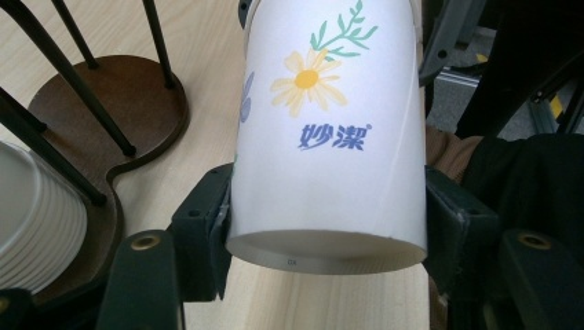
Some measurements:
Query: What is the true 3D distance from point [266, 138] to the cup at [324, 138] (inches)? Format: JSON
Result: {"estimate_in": 0.5}
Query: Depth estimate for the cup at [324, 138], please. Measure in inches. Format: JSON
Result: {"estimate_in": 2.4}
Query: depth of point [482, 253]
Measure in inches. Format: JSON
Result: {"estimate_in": 2.5}
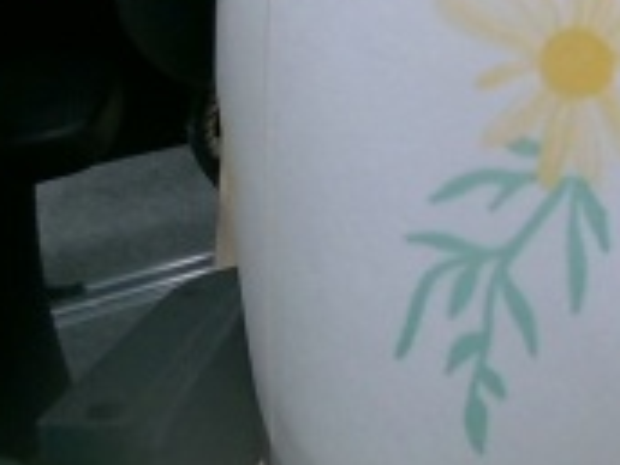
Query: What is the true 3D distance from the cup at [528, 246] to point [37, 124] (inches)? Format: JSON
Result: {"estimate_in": 12.8}
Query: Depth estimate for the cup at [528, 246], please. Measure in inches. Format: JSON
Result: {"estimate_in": 2.3}
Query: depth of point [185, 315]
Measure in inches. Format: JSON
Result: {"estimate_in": 3.5}
